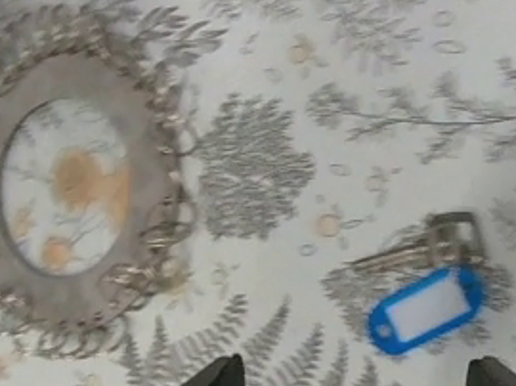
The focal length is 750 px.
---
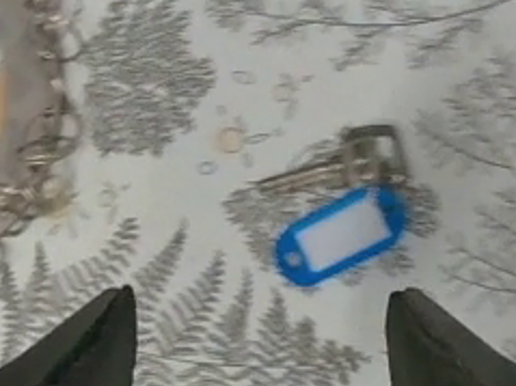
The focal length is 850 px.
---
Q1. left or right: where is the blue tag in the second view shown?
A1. right

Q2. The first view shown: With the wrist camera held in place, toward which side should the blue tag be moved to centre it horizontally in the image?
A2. left

